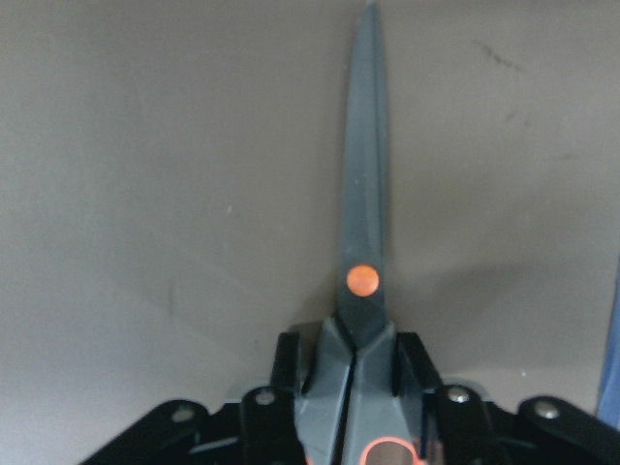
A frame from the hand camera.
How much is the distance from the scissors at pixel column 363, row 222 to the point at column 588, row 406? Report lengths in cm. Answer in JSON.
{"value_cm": 11}

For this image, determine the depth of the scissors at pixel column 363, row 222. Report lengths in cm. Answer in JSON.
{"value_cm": 14}

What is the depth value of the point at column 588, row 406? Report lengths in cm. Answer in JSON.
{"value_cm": 16}

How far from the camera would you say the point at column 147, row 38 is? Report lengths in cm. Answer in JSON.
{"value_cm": 13}

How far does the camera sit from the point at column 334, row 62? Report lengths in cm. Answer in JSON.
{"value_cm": 13}

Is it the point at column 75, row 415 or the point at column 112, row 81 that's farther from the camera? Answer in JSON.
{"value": "point at column 75, row 415"}

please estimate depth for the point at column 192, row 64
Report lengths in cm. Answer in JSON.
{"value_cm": 13}

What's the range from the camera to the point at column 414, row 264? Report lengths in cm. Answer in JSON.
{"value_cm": 15}

